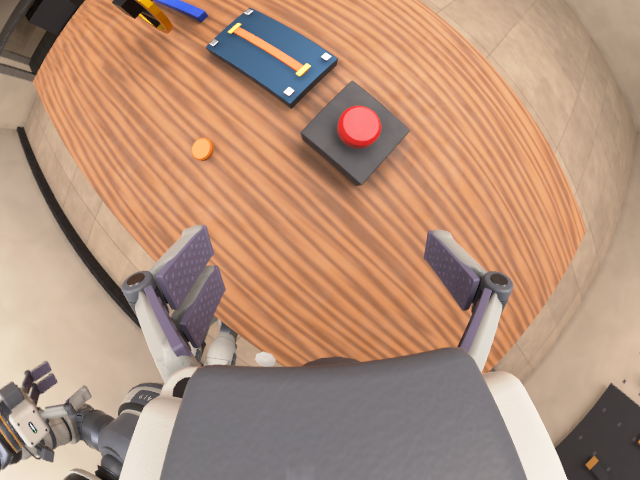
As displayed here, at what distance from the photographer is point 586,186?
1220 millimetres

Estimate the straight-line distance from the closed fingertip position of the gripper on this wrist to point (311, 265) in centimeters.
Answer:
29.1

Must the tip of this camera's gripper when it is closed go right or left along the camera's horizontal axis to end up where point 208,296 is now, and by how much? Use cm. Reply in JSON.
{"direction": "left", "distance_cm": 6.0}

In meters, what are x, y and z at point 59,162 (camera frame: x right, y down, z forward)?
(-2.184, -0.650, 1.130)

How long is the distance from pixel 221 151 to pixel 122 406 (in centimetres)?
68.0

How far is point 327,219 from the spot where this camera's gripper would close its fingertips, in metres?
0.278

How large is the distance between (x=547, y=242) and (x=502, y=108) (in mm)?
341

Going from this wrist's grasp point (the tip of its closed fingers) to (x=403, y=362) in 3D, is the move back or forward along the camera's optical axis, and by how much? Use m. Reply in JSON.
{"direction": "back", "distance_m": 0.112}

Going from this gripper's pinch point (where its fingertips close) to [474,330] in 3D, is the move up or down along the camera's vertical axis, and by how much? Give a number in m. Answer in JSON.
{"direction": "down", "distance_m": 0.022}

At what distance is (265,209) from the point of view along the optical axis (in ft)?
1.321

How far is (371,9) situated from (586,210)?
251.5 cm

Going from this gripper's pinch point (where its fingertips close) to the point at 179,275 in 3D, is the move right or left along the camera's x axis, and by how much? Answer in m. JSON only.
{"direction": "left", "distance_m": 0.061}

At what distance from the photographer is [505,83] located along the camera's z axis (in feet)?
1.163

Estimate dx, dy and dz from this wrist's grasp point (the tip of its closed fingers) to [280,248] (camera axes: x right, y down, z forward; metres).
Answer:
(-0.068, 0.008, 0.283)

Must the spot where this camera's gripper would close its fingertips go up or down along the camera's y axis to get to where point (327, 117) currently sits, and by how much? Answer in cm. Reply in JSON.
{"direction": "up", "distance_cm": 18.7}

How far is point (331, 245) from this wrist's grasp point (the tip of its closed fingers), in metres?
0.283

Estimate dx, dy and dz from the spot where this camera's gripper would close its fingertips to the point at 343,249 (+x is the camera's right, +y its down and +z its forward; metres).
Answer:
(0.040, 0.010, 0.284)

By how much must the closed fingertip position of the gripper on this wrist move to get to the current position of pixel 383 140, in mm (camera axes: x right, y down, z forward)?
(94, -155, 204)

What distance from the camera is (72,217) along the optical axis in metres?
1.220

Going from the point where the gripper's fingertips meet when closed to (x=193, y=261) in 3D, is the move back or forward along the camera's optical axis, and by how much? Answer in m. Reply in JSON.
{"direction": "back", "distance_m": 0.028}
